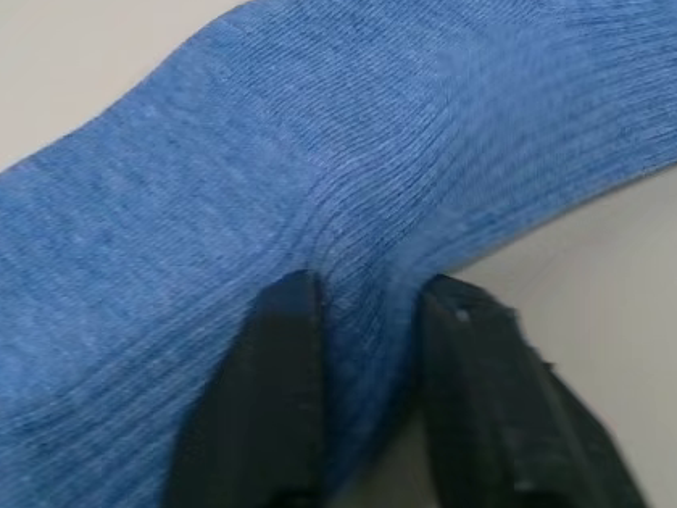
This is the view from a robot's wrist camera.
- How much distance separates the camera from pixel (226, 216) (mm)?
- 102 mm
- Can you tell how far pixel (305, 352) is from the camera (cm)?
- 7 cm
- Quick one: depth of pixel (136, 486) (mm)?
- 80 mm
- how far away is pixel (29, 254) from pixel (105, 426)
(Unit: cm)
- 3 cm
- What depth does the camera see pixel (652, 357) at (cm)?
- 10 cm
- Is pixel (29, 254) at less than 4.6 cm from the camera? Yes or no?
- no
